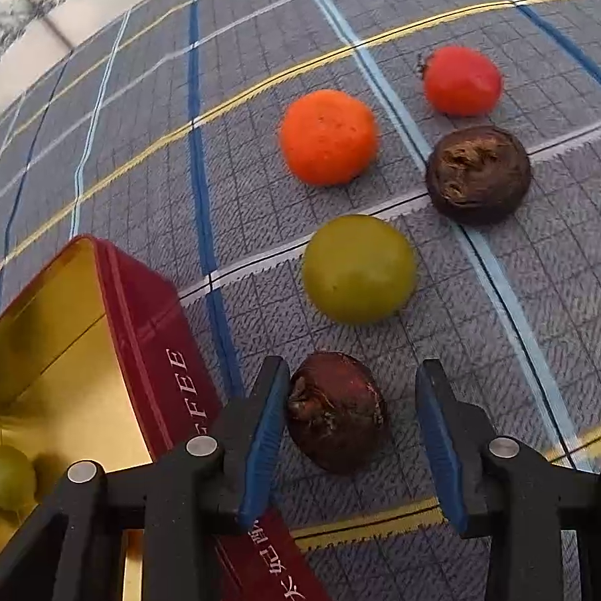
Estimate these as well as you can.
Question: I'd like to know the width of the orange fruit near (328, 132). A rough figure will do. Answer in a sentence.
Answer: It's about 4 centimeters across.

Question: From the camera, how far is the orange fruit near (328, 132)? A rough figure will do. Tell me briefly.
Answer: 15 centimeters from the camera.

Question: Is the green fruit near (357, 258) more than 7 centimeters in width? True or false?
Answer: False.

